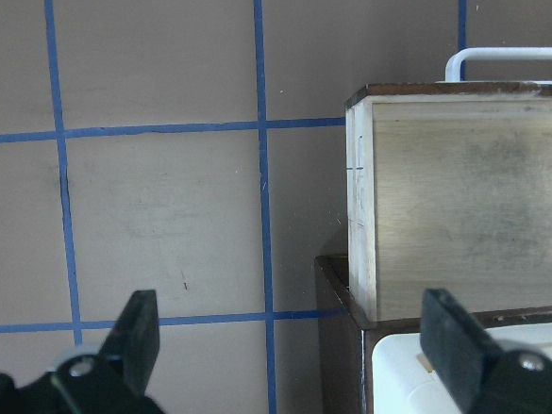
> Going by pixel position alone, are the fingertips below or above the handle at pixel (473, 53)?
Below.
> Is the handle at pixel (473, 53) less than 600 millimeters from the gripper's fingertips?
Yep.
